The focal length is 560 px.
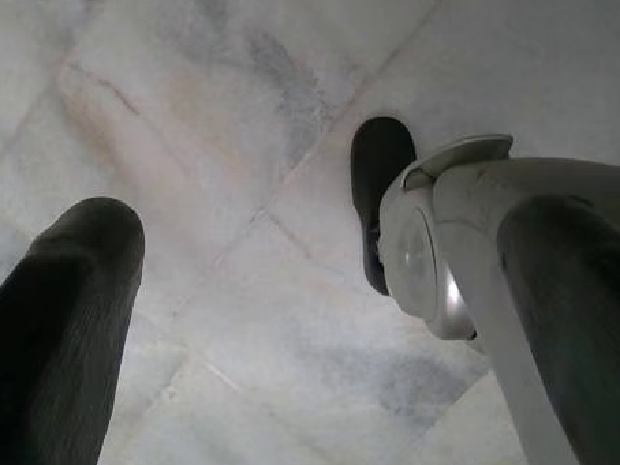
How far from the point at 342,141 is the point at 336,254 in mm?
123

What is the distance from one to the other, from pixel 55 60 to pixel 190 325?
324 millimetres

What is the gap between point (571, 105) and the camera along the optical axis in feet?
1.87

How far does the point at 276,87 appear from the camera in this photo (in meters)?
0.57

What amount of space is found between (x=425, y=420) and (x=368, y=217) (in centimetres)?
25.2

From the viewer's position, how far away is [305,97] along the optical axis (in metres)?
0.57

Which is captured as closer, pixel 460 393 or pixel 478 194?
pixel 478 194

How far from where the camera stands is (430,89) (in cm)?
56.8

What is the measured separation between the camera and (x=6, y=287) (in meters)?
0.07

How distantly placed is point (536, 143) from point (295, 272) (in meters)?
0.28

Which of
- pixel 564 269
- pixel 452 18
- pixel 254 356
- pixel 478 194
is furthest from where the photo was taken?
pixel 254 356

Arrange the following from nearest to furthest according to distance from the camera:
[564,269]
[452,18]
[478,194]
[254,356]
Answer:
[564,269] → [478,194] → [452,18] → [254,356]

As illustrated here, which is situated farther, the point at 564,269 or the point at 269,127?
the point at 269,127

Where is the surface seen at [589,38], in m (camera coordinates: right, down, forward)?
(0.278, -0.194, 0.554)

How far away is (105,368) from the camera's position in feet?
0.26

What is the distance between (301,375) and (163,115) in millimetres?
328

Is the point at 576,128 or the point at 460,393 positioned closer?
the point at 576,128

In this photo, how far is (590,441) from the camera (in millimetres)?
80

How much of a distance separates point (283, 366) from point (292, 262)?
0.12 metres

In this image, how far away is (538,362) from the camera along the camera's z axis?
0.308ft

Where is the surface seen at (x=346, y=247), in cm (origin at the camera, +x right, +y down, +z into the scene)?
(3.8, 1.6, 60.8)

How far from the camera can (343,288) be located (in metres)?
0.62

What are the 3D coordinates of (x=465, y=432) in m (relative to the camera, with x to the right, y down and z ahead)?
(0.175, 0.227, 0.654)
